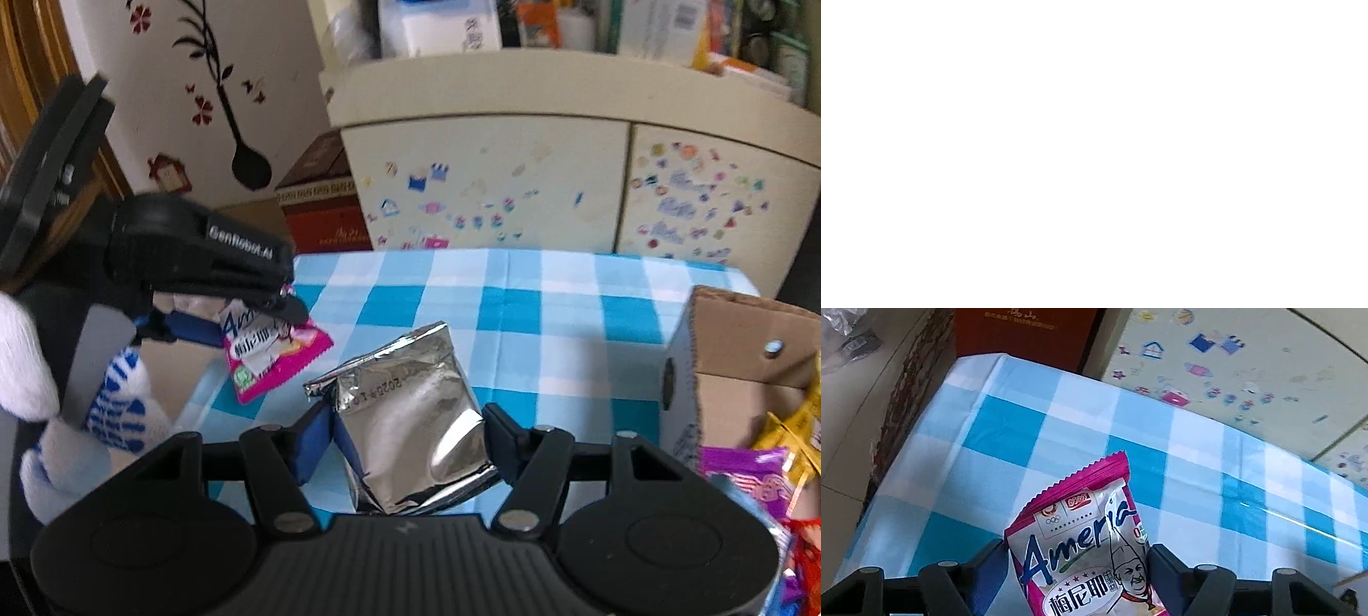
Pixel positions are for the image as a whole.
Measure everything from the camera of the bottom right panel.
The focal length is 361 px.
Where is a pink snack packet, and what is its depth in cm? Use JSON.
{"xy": [1088, 554], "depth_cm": 13.9}
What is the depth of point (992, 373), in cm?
30.2
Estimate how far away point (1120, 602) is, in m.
0.137
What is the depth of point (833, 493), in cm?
46.9
